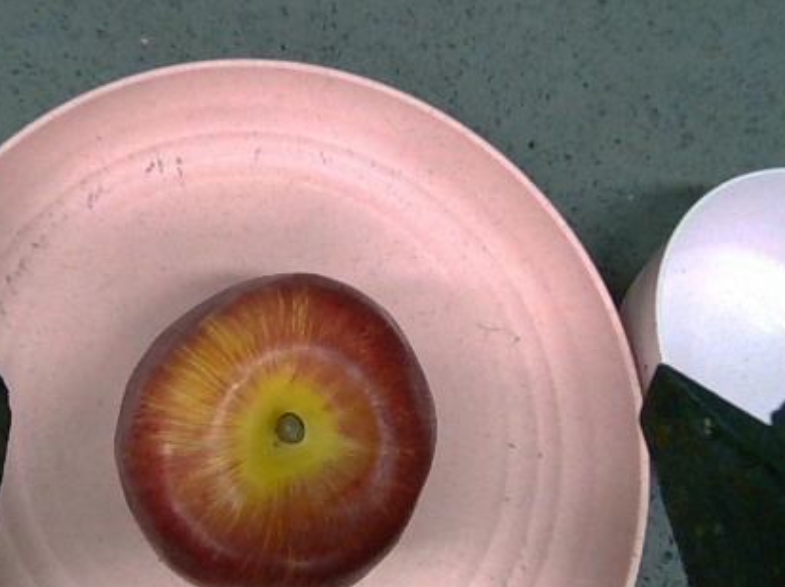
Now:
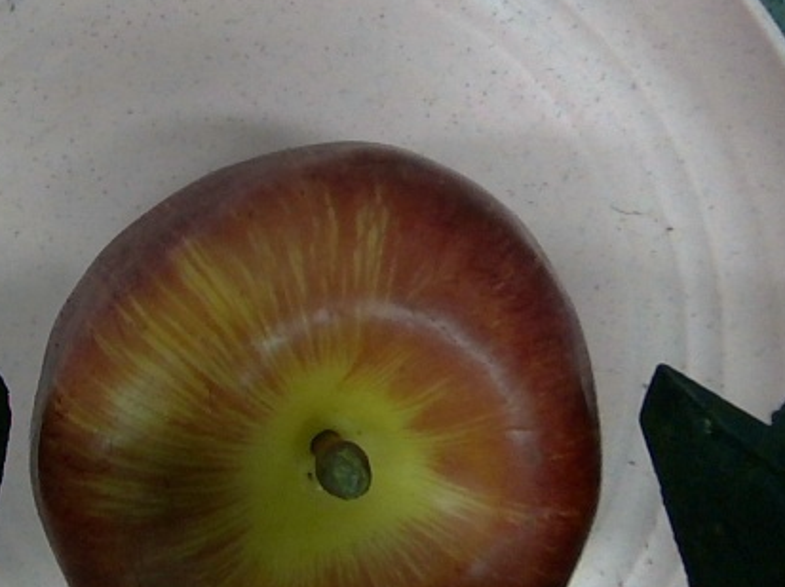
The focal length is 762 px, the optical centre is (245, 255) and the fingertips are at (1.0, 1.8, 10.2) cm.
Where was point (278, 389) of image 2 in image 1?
[256, 386]
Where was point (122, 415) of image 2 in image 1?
[178, 399]
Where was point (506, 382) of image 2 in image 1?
[369, 381]
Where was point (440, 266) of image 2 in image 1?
[334, 324]
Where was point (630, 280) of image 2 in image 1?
[495, 373]
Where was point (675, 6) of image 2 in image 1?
[500, 199]
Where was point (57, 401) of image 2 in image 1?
[143, 400]
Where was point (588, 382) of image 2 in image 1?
[421, 389]
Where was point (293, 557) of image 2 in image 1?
[266, 478]
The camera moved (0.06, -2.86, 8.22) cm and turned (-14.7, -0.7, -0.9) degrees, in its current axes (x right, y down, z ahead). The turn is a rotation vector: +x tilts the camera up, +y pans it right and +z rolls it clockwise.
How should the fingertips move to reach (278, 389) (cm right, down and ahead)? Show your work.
In image 1: (256, 386)
Lens distortion: small
With the camera's turn undone = (256, 386) rotated by (14.7, 0.7, 0.9) degrees = (265, 189)
Parallax in y = 189 - 389 = -200 px
Pixels from centre = 189 - 255 = -66 px
Depth = (focal length × move down - pixels from centre × move ahead) / parallax = (762 × (-2.86) - (-66) × 8.22) / (-200) = (-2179.32 - (-542.52)) / (-200) = -1636.8 / (-200) = 8.2 cm
Right of the camera = (x - centre x) × depth / focal length = (278 - 245) × 8.2 / 762 = 0.4 cm
Down from the camera = (y - centre y) × depth / focal length = (389 - 255) × 8.2 / 762 = 1.4 cm
From the fingertips = (right, down, depth) - fingertips = (0.4, 1.4, 8.2) - (1.0, 1.8, 10.2) = (-0.6, -0.4, -2.0) cm
Between the fingers? maybe
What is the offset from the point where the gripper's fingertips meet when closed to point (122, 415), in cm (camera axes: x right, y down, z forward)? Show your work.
In image 1: (178, 399)
Lens distortion: small
With the camera's turn undone = (178, 399) rotated by (14.7, 0.7, 0.9) degrees = (188, 201)
Parallax in y = 201 - 415 = -214 px
Pixels from centre = 201 - 255 = -54 px
Depth = (focal length × move down - pixels from centre × move ahead) / parallax = (762 × (-2.86) - (-54) × 8.22) / (-214) = (-2179.32 - (-443.88)) / (-214) = -1735.44 / (-214) = 8.1 cm
Right of the camera = (x - centre x) × depth / focal length = (122 - 245) × 8.1 / 762 = -1.3 cm
Down from the camera = (y - centre y) × depth / focal length = (415 - 255) × 8.1 / 762 = 1.7 cm
From the fingertips = (right, down, depth) - fingertips = (-1.3, 1.7, 8.1) - (1.0, 1.8, 10.2) = (-2.3, -0.1, -2.1) cm
Between the fingers? maybe
